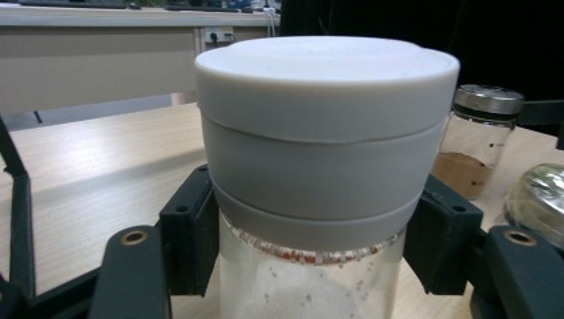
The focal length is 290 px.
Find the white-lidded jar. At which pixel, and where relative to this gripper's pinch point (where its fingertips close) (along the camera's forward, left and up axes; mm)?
(326, 133), offset (-64, 2, 12)

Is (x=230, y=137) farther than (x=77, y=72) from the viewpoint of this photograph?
No

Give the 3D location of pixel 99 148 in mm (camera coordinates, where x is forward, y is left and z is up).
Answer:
(366, 233, 14)

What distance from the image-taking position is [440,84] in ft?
0.172

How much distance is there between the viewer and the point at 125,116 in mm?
466

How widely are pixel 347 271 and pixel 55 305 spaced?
2.49 inches

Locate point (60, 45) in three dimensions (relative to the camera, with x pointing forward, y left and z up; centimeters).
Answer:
(125.5, 97.0, 49.9)

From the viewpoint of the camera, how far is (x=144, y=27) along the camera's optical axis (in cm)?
141.6

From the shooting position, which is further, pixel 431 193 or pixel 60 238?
pixel 60 238

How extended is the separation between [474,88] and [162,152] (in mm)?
354

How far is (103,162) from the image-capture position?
1.092ft

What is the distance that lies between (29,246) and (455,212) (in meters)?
0.280

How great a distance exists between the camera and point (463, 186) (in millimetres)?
295

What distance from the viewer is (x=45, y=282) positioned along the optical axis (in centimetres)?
19.2

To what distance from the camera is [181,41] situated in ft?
5.075

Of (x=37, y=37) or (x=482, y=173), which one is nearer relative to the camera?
(x=482, y=173)

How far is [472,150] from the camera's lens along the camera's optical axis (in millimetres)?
278
